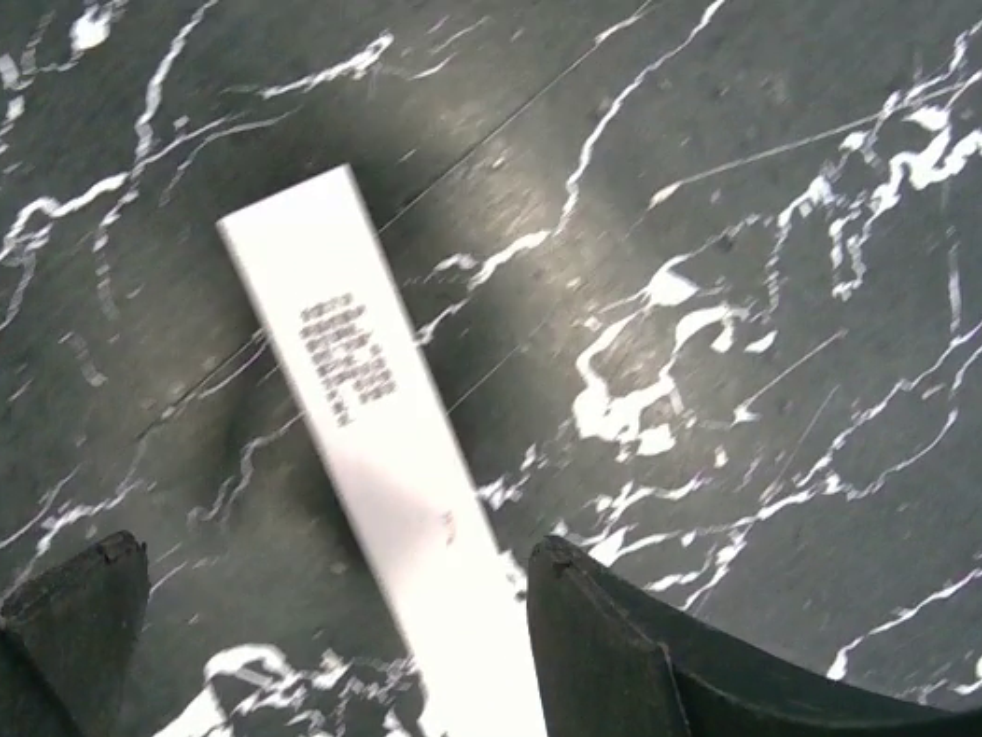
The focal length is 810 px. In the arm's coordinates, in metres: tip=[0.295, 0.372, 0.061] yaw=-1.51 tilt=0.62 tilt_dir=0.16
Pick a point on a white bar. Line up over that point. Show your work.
White bar: pixel (303, 237)
Spot straight below the gripper: (348, 489)
Offset right in the image ≈ -0.009 m
Offset up in the image ≈ 0.057 m
Image right, in the arm's axes = (cos(yaw), sin(yaw)) = (cos(-1.51), sin(-1.51)) = (0.061, -0.998)
Image up, in the arm's axes = (-sin(yaw), cos(yaw)) = (0.998, 0.061)
Move = offset right × image right + offset up × image up = -0.009 × (0.061, -0.998) + 0.057 × (0.998, 0.061) = (0.056, 0.012) m
Target = tip + move = (0.295, 0.372) + (0.056, 0.012) = (0.351, 0.384) m
Distance to move = √(0.056² + 0.012²) = 0.057 m
Lined up to begin with (within 0.02 m)? 0.057 ≥ 0.02, so no
